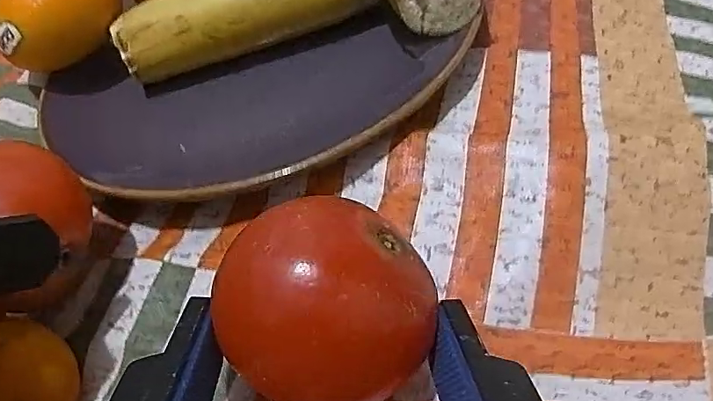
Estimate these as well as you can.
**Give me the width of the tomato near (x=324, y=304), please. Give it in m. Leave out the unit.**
0.045

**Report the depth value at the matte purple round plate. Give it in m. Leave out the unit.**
0.195

